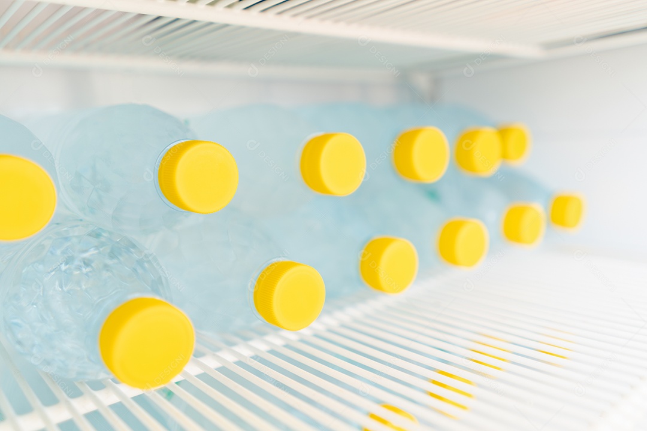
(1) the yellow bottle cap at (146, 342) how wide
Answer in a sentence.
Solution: I'd put it at 1.2 in.
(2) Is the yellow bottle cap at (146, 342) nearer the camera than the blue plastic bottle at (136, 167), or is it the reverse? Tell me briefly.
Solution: Going with the yellow bottle cap.
